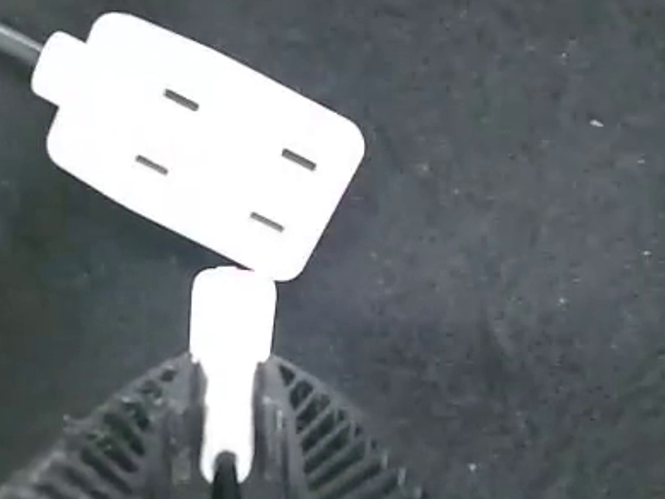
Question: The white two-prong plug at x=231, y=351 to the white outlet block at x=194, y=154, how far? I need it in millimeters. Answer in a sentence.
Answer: In the real scene, the white two-prong plug and the white outlet block are separated by 34 mm, point to point.

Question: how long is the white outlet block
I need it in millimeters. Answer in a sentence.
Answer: From one end to the other, the white outlet block is roughly 58 mm.

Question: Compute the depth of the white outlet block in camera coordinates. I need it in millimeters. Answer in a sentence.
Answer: By my estimate, the white outlet block is 131 mm from the camera.

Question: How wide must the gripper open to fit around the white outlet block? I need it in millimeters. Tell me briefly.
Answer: Edge to edge, the white outlet block spans 30 mm.

